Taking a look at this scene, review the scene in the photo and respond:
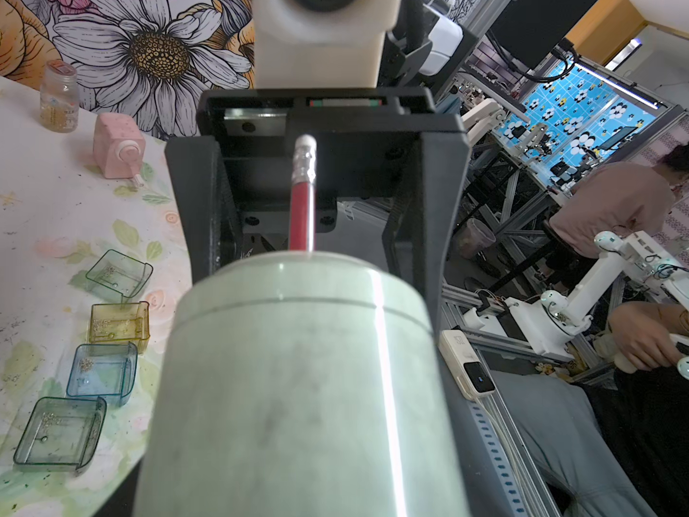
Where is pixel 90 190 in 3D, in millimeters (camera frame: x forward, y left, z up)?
(442, 391, 98)

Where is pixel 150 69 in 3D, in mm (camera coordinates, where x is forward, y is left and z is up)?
(559, 377, 343)

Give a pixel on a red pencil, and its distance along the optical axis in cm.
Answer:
(302, 209), 8.9 cm

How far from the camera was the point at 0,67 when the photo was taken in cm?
49.4

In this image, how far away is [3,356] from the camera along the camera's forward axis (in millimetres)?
282

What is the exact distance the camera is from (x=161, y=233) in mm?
474

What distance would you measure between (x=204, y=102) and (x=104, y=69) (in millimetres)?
638

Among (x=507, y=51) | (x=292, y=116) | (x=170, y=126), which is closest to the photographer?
(x=292, y=116)

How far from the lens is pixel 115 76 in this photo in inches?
21.75

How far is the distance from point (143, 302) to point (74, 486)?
0.173 m

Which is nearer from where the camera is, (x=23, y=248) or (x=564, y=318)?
(x=23, y=248)

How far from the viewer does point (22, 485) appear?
0.819 feet

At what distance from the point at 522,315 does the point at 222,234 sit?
0.988 meters

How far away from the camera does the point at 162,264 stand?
0.445 metres

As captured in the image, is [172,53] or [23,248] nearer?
[23,248]

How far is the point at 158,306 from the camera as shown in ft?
1.333

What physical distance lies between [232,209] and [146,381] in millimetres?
308

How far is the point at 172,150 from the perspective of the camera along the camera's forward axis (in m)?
0.113
